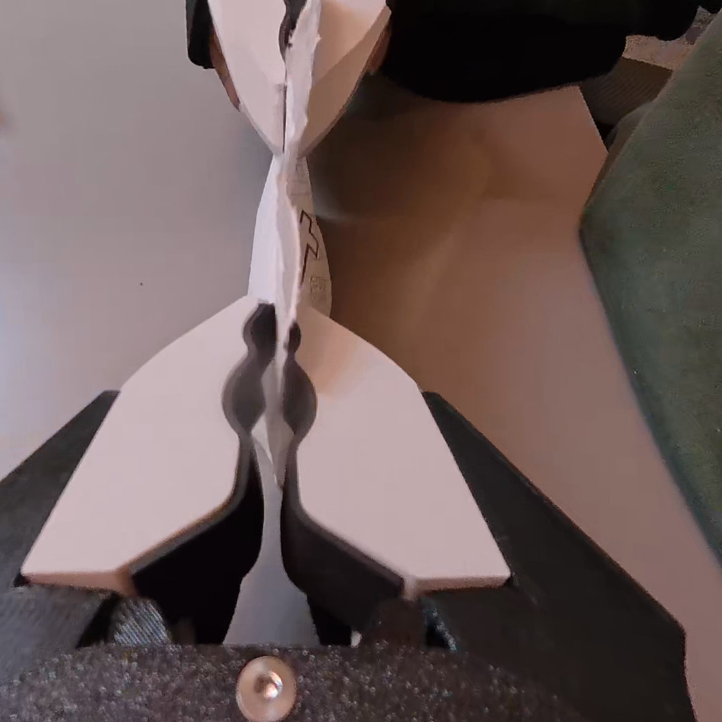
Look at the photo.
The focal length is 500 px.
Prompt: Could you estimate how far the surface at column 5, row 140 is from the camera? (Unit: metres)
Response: 0.210

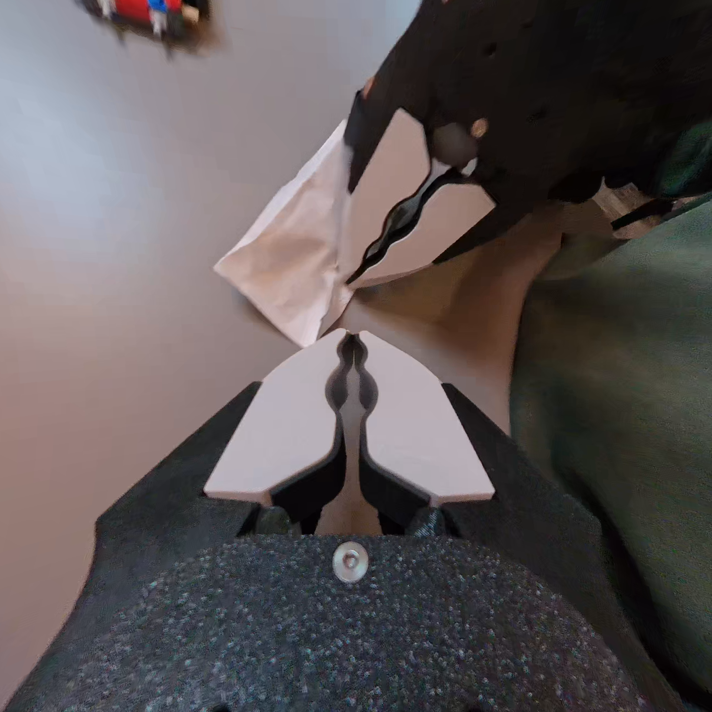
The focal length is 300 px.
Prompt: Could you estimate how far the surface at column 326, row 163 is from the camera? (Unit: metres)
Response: 0.170

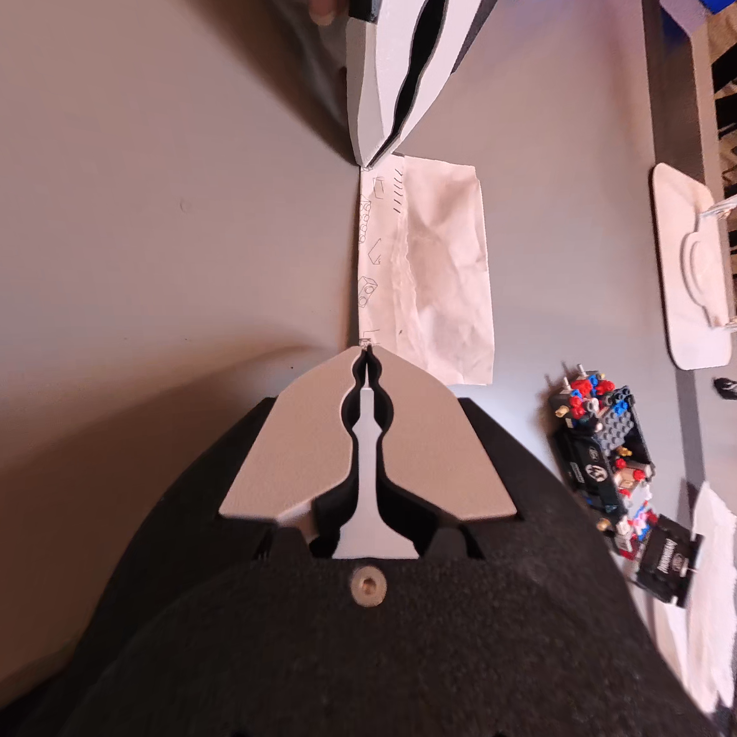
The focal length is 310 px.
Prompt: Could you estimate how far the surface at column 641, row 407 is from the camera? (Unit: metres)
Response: 0.292

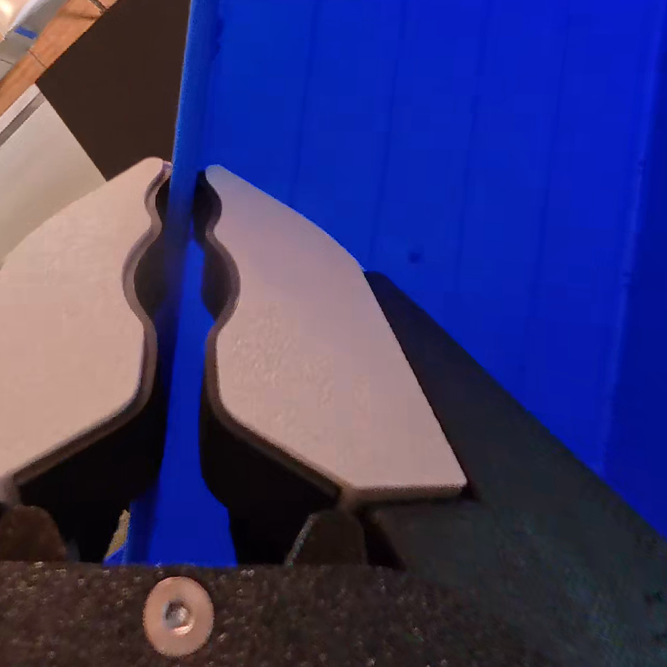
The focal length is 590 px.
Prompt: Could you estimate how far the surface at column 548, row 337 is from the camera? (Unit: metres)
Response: 0.265

